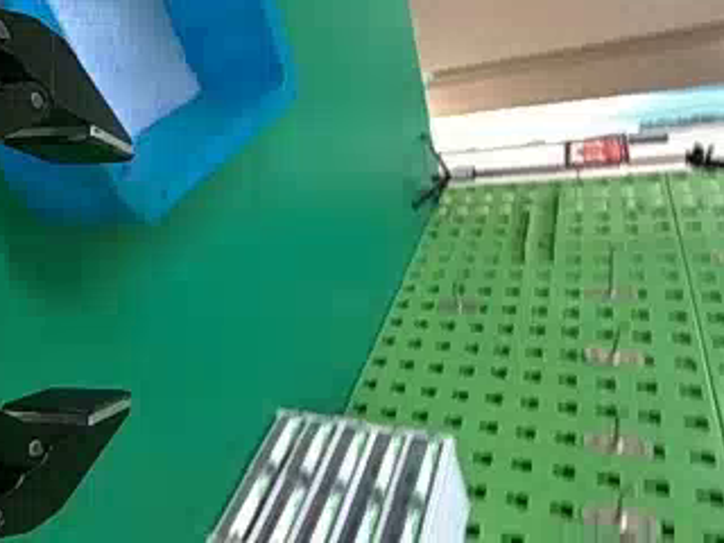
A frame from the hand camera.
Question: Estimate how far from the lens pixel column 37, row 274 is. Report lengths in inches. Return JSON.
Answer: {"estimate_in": 13.2}

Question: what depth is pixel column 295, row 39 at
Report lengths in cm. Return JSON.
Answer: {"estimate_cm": 64.0}

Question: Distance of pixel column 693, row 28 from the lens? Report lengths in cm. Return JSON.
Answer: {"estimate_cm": 207.3}

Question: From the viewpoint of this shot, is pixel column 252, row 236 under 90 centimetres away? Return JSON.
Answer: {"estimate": true}

